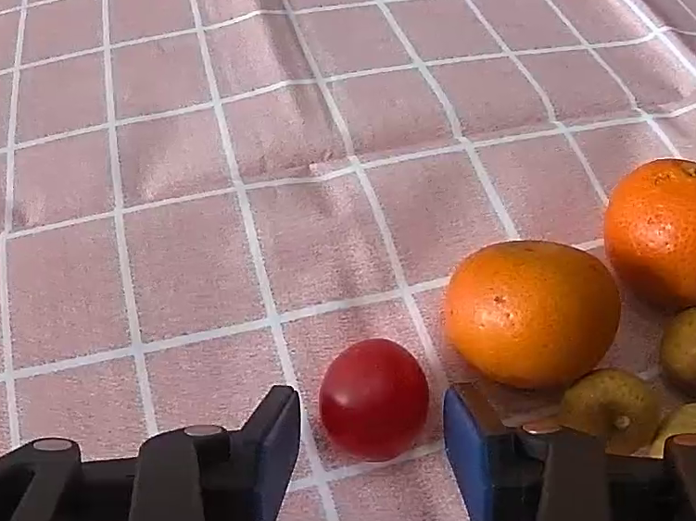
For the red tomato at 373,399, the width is 2.6cm.
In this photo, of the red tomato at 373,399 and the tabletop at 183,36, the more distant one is the tabletop.
